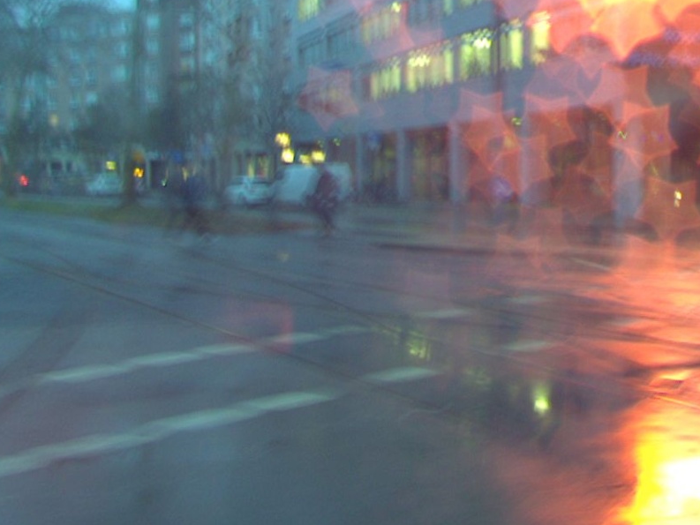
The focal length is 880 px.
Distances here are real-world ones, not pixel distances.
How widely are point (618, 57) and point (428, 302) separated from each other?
20.1 m

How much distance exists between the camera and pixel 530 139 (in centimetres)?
3446

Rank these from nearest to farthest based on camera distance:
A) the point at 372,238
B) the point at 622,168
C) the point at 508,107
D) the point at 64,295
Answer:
1. the point at 64,295
2. the point at 372,238
3. the point at 622,168
4. the point at 508,107

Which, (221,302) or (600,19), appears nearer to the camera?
(221,302)

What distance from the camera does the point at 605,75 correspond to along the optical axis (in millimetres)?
29836

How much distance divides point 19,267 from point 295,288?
541cm

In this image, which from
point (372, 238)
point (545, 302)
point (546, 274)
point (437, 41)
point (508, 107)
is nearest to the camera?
point (545, 302)

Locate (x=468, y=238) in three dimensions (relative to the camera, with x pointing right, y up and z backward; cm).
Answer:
(249, 48, -1831)

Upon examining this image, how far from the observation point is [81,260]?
15967mm

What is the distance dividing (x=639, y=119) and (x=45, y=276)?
21.6m

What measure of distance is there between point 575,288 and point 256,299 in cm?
414

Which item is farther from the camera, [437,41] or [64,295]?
[437,41]

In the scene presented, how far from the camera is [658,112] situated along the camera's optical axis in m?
35.9

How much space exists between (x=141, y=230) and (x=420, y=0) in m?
26.2

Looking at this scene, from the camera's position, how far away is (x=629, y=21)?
2862cm

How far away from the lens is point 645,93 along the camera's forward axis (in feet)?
94.5

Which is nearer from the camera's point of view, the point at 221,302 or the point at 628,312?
the point at 628,312

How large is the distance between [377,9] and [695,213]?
23637 millimetres

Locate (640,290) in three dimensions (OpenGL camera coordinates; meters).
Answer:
(3.70, -0.34, -11.13)

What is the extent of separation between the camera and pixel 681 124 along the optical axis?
130 ft

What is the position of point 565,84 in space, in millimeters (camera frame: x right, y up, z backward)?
(8066, 6386, -32013)

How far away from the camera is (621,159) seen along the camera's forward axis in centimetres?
2919

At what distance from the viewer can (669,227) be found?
84.5ft
